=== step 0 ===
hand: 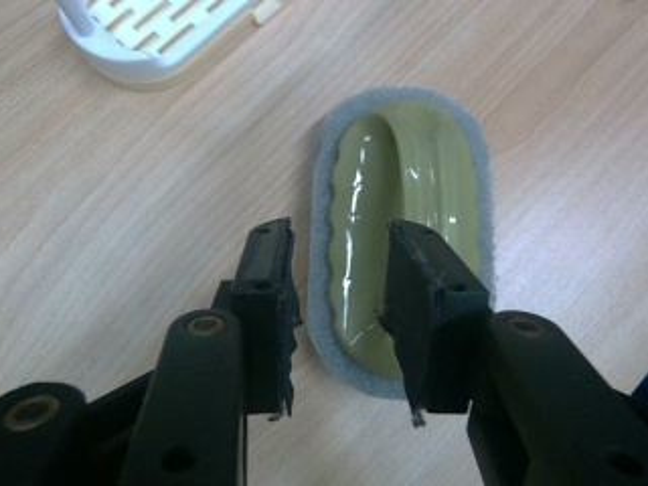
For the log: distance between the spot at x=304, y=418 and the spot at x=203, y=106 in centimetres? 15.6
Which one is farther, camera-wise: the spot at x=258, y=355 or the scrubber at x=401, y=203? scrubber at x=401, y=203
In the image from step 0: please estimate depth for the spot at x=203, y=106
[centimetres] 21.5
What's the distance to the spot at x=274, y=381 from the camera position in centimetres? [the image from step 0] 8.0
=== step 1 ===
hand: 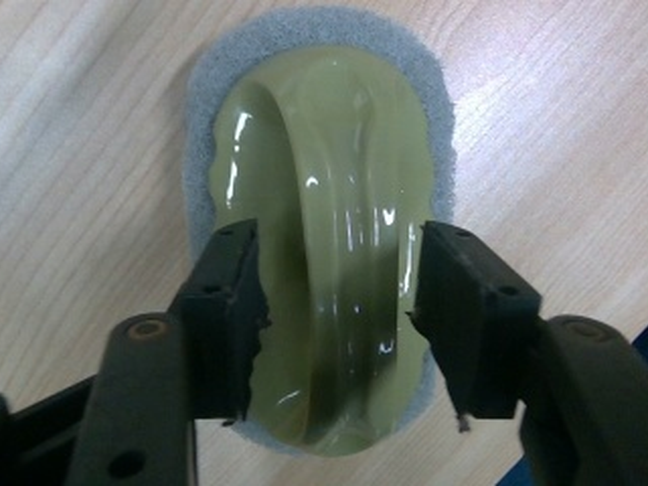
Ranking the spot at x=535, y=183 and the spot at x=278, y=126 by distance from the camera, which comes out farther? spot at x=535, y=183
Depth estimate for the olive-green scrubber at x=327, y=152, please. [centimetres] 9.3
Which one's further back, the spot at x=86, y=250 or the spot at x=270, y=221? spot at x=86, y=250
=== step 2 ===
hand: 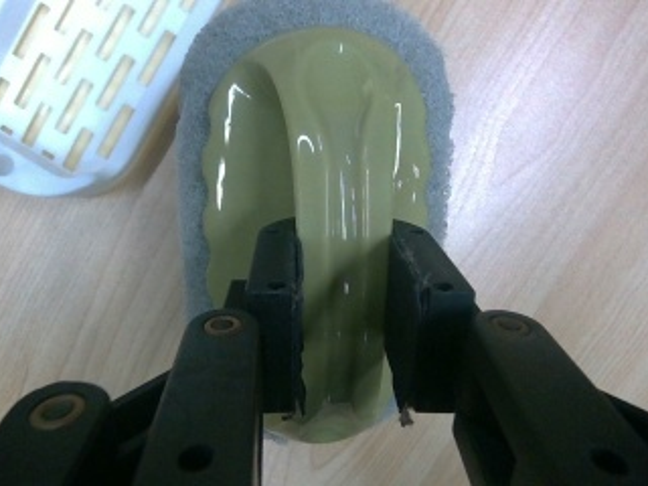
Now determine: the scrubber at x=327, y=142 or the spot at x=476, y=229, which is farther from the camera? spot at x=476, y=229
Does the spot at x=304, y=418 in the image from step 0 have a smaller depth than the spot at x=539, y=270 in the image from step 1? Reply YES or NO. NO
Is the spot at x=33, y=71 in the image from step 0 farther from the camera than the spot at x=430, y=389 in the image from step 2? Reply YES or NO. YES
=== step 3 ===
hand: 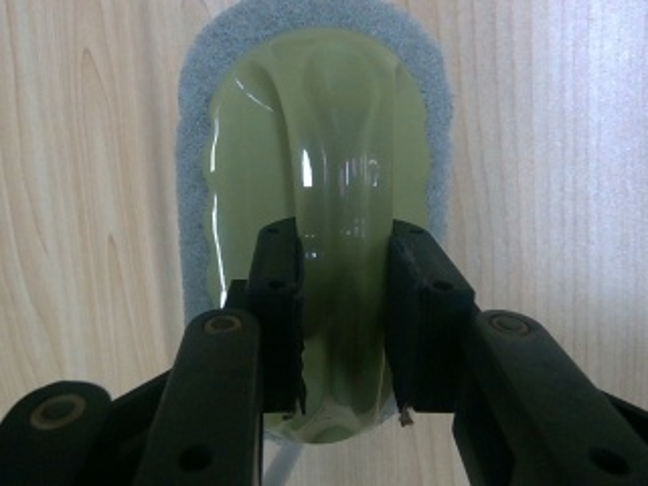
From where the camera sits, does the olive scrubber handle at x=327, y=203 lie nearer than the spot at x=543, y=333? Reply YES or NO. NO
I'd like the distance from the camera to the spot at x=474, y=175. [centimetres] 18.6
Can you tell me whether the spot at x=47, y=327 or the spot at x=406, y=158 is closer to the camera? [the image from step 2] spot at x=406, y=158
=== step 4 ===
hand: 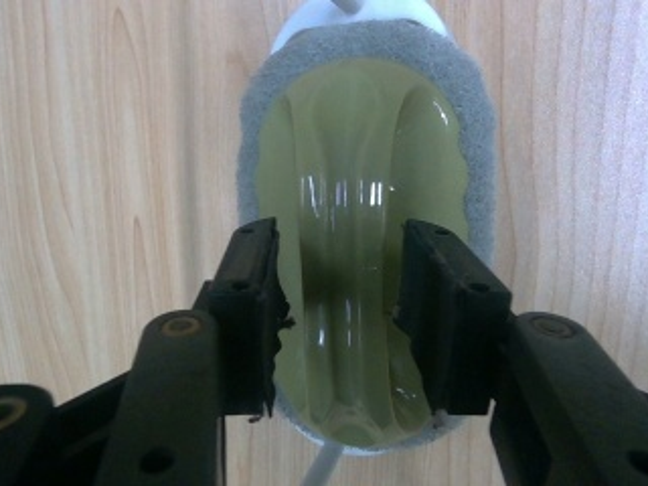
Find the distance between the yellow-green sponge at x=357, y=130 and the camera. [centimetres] 9.7
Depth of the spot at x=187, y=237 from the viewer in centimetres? 20.8
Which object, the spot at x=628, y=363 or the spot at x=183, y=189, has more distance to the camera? spot at x=183, y=189
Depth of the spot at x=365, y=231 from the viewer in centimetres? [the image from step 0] 18.0
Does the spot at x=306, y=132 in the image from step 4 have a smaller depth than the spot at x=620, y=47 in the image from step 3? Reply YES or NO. YES
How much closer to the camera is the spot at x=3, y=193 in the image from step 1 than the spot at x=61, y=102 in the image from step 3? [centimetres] 9.8
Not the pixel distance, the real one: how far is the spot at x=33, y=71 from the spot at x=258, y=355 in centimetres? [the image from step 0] 21.8
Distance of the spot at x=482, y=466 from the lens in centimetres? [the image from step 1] 18.1
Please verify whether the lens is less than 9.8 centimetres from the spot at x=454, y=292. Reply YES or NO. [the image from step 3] YES
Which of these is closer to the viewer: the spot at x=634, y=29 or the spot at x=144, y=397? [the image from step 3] spot at x=144, y=397
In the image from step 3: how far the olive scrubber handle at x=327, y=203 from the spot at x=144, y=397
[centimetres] 5.2
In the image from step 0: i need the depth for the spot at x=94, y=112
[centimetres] 21.0
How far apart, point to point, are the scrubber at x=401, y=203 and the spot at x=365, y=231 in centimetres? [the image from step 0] 2.6
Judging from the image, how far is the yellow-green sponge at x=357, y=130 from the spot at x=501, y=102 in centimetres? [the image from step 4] 8.0
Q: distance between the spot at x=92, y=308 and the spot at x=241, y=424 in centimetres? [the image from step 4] 10.7
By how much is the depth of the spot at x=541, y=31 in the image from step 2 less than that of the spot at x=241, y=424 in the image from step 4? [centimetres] 3.8
